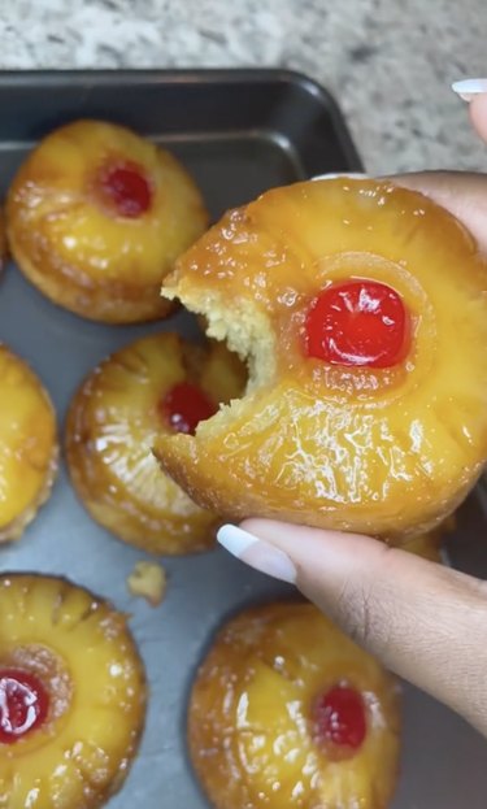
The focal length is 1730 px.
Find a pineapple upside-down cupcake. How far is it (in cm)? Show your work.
Location: (131, 433)
Edges: (126, 539), (168, 334)
Span in pixels = √((168 - 126)² + (539 - 334)²) = 209 px
Physical span ≈ 7.8 cm
Depth = focal length · physical span / span in pixels = 1730 · 7.8 / 209 = 64.6 cm
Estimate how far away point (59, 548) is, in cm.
64.5
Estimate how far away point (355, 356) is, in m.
0.49
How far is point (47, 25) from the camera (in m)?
0.67
